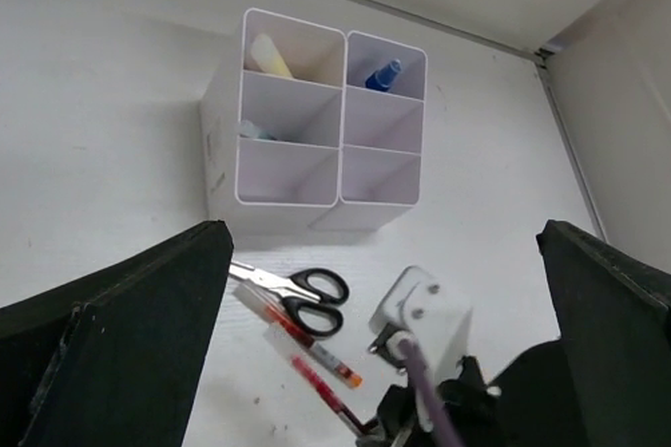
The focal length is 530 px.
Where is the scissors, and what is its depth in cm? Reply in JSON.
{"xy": [300, 297], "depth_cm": 48.0}
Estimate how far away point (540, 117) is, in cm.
88.5
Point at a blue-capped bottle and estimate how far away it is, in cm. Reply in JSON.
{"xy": [382, 79], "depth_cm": 51.3}
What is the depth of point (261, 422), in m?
0.42
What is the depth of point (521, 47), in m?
0.97
